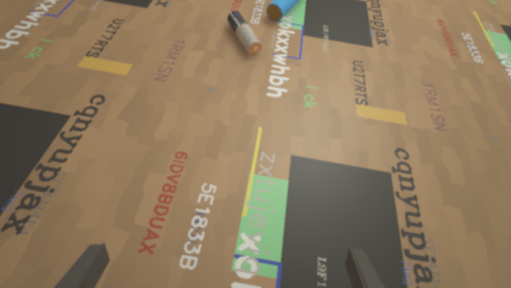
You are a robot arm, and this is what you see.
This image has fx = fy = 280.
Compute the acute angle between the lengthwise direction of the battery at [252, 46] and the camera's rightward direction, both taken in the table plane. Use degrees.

66

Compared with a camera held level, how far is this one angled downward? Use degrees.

57

